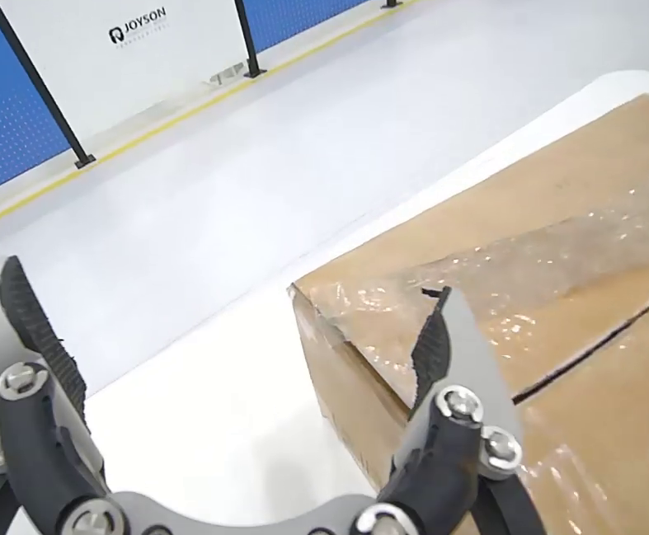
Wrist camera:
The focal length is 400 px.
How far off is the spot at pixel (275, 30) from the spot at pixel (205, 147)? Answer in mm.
Just about 1255 millimetres.
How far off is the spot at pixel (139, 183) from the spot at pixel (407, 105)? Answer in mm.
Just about 1473 millimetres.
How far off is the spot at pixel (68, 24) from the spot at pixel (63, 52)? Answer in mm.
Just about 153 millimetres.
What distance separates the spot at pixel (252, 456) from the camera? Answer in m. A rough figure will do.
0.32 metres.
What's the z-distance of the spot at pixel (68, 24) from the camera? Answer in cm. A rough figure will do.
Roughly 196 centimetres from the viewpoint.
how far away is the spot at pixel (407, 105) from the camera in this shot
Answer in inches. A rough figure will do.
85 inches or so.
